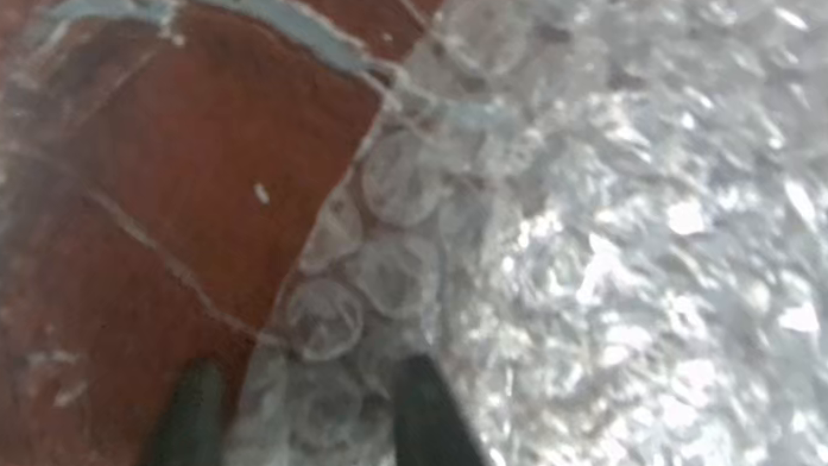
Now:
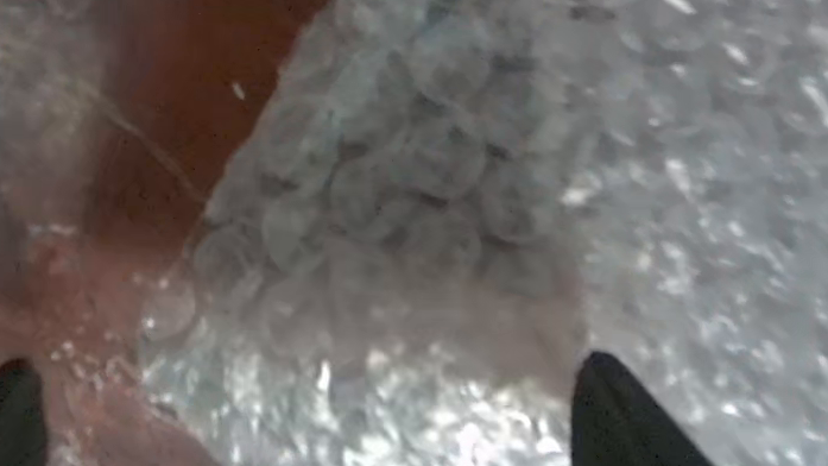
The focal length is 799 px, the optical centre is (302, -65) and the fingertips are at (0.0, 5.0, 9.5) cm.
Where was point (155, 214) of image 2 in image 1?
[169, 336]
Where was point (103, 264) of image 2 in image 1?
[112, 395]
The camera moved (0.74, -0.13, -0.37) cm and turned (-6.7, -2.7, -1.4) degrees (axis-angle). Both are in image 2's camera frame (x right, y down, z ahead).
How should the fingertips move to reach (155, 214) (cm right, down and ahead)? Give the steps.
In image 1: (169, 336)
Lens distortion: small
Corrected for the turn = (169, 336) rotated by (6.7, 2.7, 1.4) degrees = (205, 220)
Shift in x = 205 − 155 = 50 px
Pixels from centre = 205 − 302 = -97 px
Depth = (focal length × move right − pixels from centre × move ahead) ÷ shift = (799 × 0.74 − (-97) × (-0.37)) ÷ 50 = (591.26 − 35.89) ÷ 50 = 555.37 ÷ 50 = 11.1 cm
Right of the camera ≈ -2.1 cm
Down from the camera ≈ 3.6 cm
Offset = (right, down, depth) − fingertips = (-2.1, 3.6, 11.1) − (0.0, 5.0, 9.5) = (-2.1, -1.4, 1.6) cm
Between the fingers? no
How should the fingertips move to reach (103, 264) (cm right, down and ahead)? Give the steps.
In image 1: (112, 395)
Lens distortion: small
Corrected for the turn = (112, 395) rotated by (6.7, 2.7, 1.4) degrees = (152, 270)
Shift in x = 152 − 103 = 49 px
Pixels from centre = 152 − 302 = -150 px
Depth = (focal length × move right − pixels from centre × move ahead) ÷ shift = (799 × 0.74 − (-150) × (-0.37)) ÷ 49 = (591.26 − 55.5) ÷ 49 = 535.76 ÷ 49 = 10.9 cm
Right of the camera ≈ -2.7 cm
Down from the camera ≈ 4.2 cm
Offset = (right, down, depth) − fingertips = (-2.7, 4.2, 10.9) − (0.0, 5.0, 9.5) = (-2.7, -0.8, 1.4) cm
Between the fingers? no
